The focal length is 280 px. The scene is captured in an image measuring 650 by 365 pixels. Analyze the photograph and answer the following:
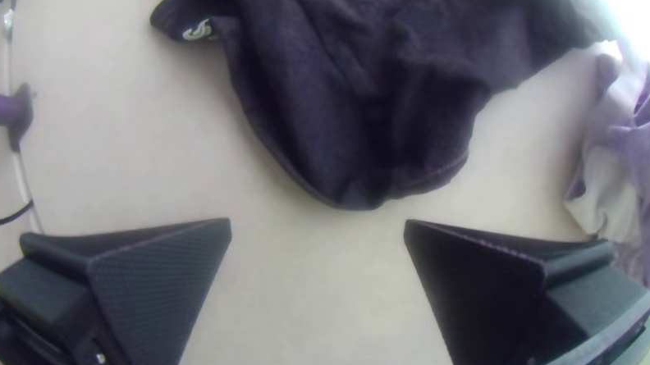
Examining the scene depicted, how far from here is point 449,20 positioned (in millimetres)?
150

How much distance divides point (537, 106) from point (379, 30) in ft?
0.444

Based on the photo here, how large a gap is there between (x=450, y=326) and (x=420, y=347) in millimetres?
125

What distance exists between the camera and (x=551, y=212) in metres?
0.170

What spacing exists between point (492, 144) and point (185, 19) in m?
0.214

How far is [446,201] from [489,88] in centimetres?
7.3

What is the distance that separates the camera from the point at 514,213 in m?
0.167

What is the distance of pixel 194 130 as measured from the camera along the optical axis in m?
0.151

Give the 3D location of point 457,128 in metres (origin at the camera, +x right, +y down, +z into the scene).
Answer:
(0.067, -0.026, 0.129)

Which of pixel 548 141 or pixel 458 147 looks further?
pixel 548 141

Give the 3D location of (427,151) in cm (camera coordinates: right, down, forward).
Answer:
(5.1, -1.5, 13.3)

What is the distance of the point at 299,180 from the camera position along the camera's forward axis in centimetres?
14.7

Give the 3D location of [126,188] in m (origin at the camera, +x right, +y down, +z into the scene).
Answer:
(-0.128, 0.007, 0.150)

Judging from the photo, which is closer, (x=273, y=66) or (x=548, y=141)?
(x=273, y=66)

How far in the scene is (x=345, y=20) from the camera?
136mm

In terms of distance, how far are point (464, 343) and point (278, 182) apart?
0.122 metres

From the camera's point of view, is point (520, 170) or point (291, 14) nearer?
point (291, 14)

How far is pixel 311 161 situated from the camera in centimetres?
14.3

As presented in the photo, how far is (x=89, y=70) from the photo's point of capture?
142 millimetres

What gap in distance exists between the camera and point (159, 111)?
149 mm

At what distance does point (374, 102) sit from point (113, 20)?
7.95 inches
